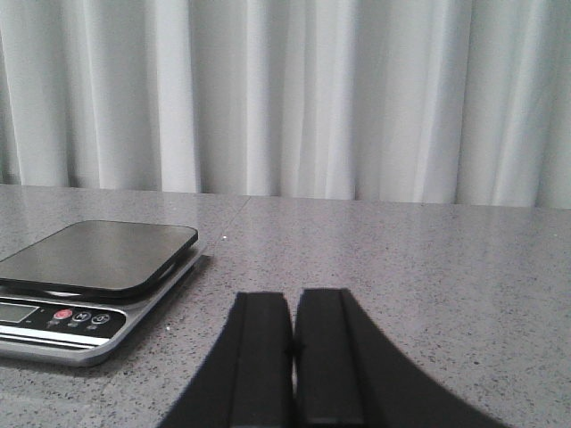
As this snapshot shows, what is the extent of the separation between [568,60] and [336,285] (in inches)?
20.21

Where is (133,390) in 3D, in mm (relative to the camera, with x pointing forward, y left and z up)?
(274, 92, -115)

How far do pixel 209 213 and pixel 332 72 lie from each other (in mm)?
288

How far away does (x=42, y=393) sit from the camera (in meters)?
0.270

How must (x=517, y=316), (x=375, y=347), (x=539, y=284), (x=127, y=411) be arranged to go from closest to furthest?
(x=375, y=347) < (x=127, y=411) < (x=517, y=316) < (x=539, y=284)

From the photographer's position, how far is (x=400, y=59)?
2.222 ft

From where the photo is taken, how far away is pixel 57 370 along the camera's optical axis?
291 millimetres

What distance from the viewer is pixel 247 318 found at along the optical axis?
0.092m

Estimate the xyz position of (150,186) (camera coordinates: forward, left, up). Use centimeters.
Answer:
(79.0, 23.8, 3.0)

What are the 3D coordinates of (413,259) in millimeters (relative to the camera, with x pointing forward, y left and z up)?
(481, -143, -60)

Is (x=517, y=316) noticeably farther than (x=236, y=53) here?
No

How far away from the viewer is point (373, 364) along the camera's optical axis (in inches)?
2.92

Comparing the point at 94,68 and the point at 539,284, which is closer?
the point at 539,284

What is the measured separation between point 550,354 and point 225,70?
0.588 m

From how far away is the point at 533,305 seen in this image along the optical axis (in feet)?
1.271

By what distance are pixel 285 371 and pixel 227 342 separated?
14mm

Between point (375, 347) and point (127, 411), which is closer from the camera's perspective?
point (375, 347)

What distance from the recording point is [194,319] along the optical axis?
351mm

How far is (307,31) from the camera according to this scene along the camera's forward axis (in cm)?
68.5

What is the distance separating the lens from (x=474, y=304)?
1.266ft

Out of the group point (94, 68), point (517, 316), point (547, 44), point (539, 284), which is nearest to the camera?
point (517, 316)

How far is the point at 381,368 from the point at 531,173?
28.45 inches

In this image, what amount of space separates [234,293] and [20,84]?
575 millimetres
